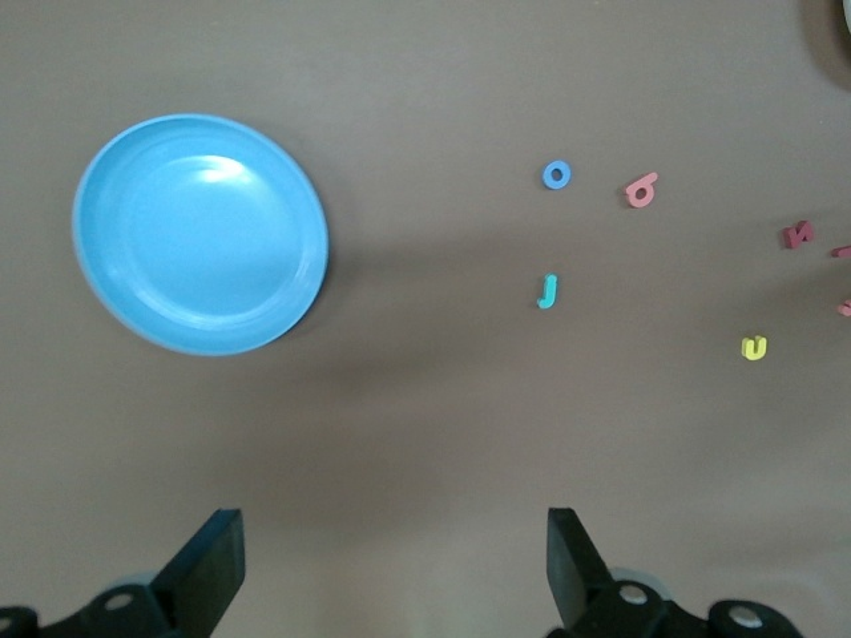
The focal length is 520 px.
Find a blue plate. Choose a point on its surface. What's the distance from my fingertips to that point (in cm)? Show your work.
Where the fingertips would meet: at (397, 519), depth ≈ 16.4 cm
Blue plate: at (200, 234), depth ≈ 43.6 cm
Forward = object depth - fingertip depth = 43.6 - 16.4 = 27.2 cm
Right of the fingertips ≈ -18.5 cm
Down from the fingertips ≈ -13.9 cm
Total distance = √(forward² + right² + down²) = √(27.2² + (-18.5)² + (-13.9)²) = 35.7 cm
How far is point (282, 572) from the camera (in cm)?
55.1
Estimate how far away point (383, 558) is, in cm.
56.3
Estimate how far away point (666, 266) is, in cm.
51.0
